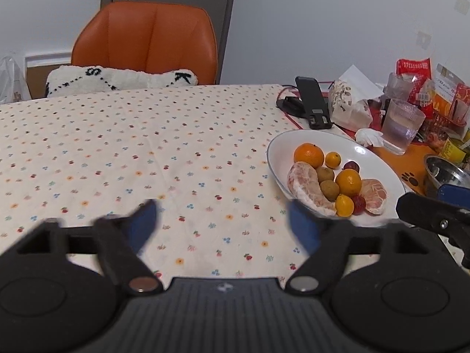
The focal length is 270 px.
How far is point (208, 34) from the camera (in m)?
0.79
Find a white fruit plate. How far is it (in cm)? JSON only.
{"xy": [281, 149], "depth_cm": 37.6}
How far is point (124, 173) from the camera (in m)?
0.32
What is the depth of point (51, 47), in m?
1.36
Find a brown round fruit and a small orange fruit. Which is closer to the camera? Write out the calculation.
Brown round fruit: pixel (330, 189), depth ~ 32.0 cm
Small orange fruit: pixel (307, 152), depth ~ 36.7 cm
Compare the depths: 32.0 < 36.7
Answer: brown round fruit
